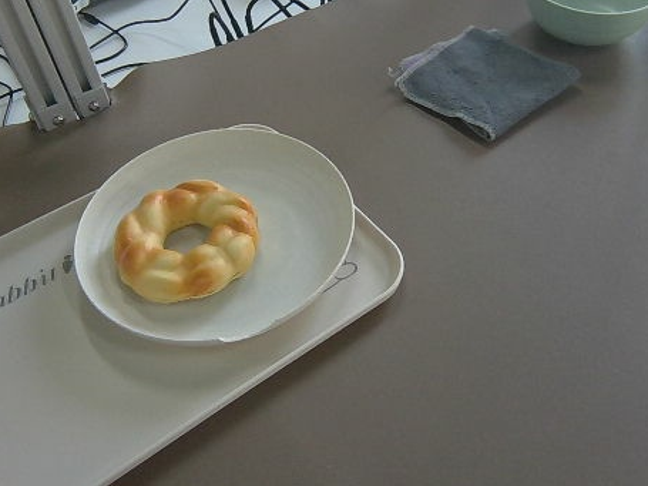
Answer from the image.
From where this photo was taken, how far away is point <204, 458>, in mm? About 400 mm
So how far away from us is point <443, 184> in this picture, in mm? About 527 mm
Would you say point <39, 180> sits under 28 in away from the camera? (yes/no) Yes
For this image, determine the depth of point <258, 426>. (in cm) About 40.9 cm
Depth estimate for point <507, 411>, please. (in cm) About 40.3 cm
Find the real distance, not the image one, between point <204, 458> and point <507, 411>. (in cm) About 18.3 cm
